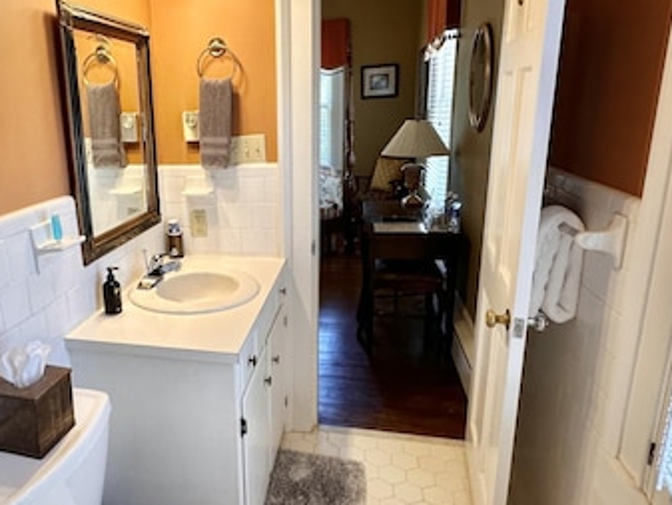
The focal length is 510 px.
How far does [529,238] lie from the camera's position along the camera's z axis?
4.53ft

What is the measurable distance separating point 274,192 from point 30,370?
1.22m

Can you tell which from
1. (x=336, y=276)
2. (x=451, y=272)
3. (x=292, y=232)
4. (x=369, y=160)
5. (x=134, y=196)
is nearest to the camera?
(x=134, y=196)

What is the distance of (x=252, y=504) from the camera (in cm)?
162

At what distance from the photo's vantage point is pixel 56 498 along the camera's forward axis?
967 millimetres

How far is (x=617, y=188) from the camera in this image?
1462mm

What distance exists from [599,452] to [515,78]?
3.38 ft

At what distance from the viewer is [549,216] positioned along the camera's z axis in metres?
1.55

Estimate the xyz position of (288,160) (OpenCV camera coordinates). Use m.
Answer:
(-0.21, -0.37, 2.00)

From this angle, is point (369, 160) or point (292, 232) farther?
point (369, 160)

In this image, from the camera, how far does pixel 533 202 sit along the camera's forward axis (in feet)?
4.45

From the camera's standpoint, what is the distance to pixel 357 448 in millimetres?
2267

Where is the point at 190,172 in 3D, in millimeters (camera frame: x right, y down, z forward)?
(-610, -329, 1985)

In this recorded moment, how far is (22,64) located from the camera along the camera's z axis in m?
1.12

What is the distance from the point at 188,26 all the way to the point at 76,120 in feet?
2.47

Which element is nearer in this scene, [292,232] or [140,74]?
[140,74]

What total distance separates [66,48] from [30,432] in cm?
100

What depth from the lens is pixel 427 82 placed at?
4729 millimetres

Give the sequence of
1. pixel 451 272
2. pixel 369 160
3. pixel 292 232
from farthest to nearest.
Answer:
pixel 369 160
pixel 451 272
pixel 292 232

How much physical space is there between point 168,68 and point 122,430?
1.35m

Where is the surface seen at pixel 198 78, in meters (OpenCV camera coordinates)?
(-0.56, -0.69, 1.91)

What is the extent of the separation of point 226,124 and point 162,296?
0.70 metres

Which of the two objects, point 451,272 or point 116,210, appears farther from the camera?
point 451,272
